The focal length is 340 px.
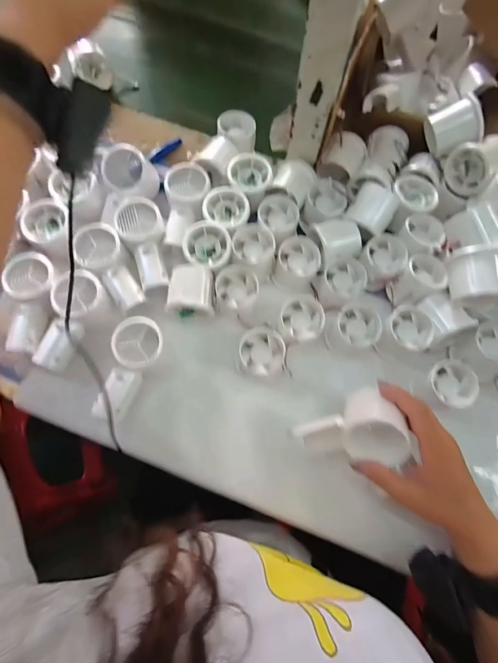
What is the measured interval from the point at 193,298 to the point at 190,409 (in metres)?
0.130

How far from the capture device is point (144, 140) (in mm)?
508

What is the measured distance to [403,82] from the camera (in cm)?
47.0

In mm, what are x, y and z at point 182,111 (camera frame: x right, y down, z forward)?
(-131, -434, 672)

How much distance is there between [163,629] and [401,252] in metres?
0.423

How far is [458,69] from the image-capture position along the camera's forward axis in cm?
45.6

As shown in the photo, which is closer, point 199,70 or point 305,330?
point 305,330

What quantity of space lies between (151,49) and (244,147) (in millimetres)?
326

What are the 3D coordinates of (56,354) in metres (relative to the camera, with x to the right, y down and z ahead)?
(-0.213, 0.025, 0.375)

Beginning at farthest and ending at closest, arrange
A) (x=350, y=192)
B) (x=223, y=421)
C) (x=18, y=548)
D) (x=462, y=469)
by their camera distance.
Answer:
(x=350, y=192) → (x=223, y=421) → (x=462, y=469) → (x=18, y=548)

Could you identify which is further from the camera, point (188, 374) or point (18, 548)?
point (188, 374)

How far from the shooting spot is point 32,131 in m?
0.252

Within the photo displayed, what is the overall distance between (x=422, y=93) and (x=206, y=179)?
1.145 ft

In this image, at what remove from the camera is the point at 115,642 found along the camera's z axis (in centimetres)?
15.4

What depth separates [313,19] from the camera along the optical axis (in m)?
0.293

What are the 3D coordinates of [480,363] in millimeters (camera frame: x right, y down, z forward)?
(273, 38, 400)

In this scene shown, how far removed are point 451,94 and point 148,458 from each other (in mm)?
572

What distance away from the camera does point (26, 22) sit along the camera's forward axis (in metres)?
0.230

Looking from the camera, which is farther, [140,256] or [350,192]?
[350,192]

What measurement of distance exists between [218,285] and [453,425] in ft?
1.109

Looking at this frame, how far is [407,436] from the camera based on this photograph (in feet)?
1.014

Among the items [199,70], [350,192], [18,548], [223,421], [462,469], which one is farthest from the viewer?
[199,70]

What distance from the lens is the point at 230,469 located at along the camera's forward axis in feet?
1.282
